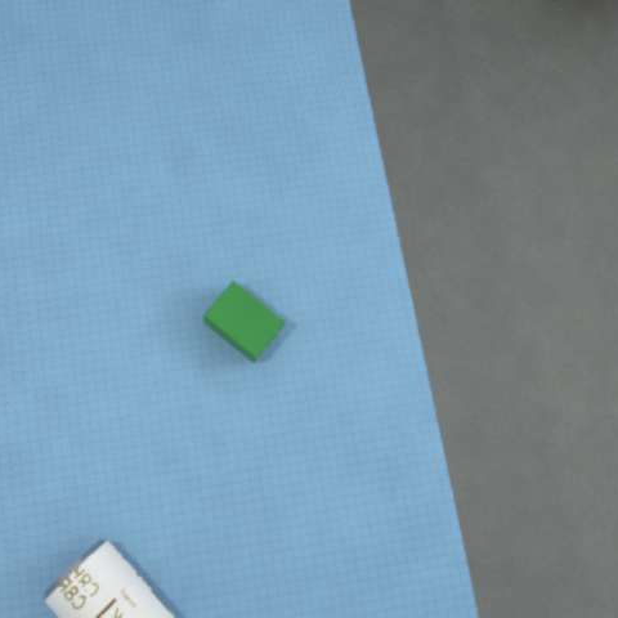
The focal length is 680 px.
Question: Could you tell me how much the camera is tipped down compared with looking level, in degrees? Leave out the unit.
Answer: 74

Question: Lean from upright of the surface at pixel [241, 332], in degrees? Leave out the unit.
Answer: 90

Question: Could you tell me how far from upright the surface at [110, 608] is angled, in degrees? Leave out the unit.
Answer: 78

